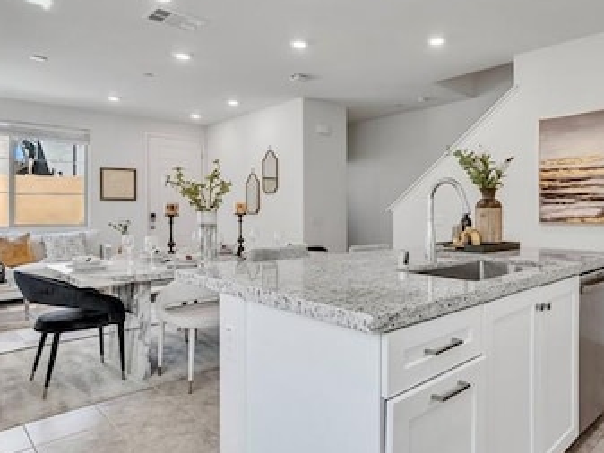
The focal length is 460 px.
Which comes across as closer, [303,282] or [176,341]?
[303,282]

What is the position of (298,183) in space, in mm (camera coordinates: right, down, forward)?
(15, -590, 6327)

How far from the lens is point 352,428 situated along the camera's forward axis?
1166 mm

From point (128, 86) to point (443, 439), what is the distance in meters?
5.88

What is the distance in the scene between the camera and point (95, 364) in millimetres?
3705

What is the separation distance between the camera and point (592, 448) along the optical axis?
6.60 feet

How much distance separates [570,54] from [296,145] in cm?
364

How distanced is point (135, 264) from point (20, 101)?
461 centimetres

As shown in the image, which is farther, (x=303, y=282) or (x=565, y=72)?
(x=565, y=72)

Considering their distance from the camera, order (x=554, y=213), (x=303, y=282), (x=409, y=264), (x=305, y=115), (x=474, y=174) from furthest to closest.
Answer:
(x=305, y=115)
(x=554, y=213)
(x=474, y=174)
(x=409, y=264)
(x=303, y=282)

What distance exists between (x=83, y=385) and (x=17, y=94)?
16.1 ft

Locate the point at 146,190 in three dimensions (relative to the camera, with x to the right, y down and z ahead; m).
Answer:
(-2.43, -0.60, 8.07)

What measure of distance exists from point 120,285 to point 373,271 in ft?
7.28

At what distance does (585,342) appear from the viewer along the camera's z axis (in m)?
1.95

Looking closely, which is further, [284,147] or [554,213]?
[284,147]

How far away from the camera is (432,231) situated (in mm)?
2003

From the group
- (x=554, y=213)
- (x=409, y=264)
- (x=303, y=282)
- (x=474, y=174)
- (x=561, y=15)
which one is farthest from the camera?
(x=554, y=213)

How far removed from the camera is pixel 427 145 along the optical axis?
22.3 ft

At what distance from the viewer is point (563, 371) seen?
181cm

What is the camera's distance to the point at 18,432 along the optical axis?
2.70 metres

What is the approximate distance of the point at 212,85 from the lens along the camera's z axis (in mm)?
5812

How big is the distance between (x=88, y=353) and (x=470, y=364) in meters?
3.45

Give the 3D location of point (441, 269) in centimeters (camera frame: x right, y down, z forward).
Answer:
(64, 19, 200)
